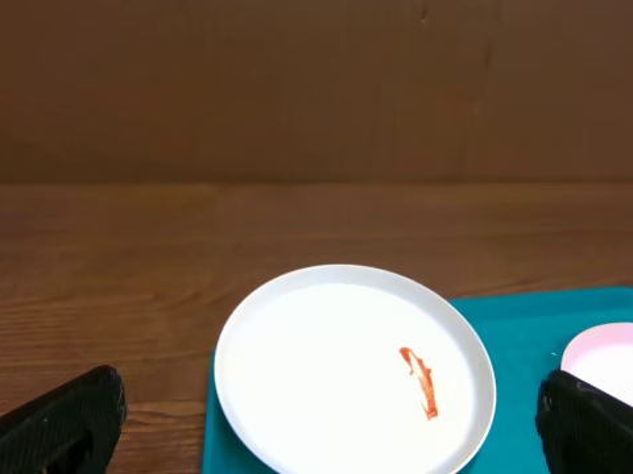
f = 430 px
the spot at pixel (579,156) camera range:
64.5 cm
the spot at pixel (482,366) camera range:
29.0 cm
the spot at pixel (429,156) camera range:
61.9 cm
